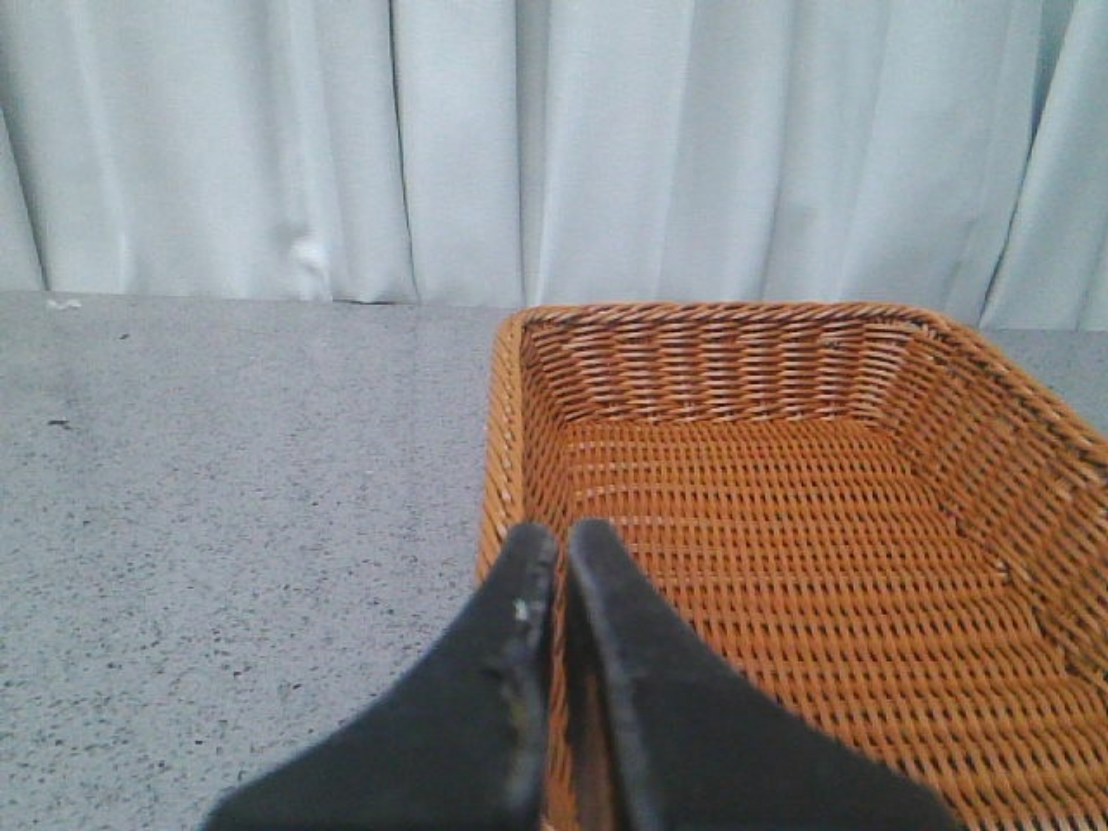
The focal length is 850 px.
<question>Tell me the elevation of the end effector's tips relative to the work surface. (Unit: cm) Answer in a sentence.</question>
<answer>I'd estimate 14.6 cm.</answer>
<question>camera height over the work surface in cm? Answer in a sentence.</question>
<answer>The camera is at 22.5 cm.</answer>
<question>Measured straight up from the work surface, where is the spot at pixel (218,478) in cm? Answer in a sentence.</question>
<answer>It's 0.0 cm up.</answer>
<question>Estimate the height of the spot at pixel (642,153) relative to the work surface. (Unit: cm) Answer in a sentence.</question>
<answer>It's 12.0 cm up.</answer>
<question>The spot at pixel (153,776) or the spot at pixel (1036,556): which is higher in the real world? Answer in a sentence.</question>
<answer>It's the spot at pixel (1036,556).</answer>
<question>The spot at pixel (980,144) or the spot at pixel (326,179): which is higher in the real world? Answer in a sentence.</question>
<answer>The spot at pixel (980,144) is higher.</answer>
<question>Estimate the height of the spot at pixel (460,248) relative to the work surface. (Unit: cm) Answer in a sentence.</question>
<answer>Its height is 4.7 cm.</answer>
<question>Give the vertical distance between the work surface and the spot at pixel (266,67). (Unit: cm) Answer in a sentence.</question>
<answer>Its height is 16.7 cm.</answer>
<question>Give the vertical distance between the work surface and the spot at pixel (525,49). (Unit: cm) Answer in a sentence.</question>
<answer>It's 18.4 cm up.</answer>
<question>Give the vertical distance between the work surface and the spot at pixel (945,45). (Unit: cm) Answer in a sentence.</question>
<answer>It's 19.6 cm up.</answer>
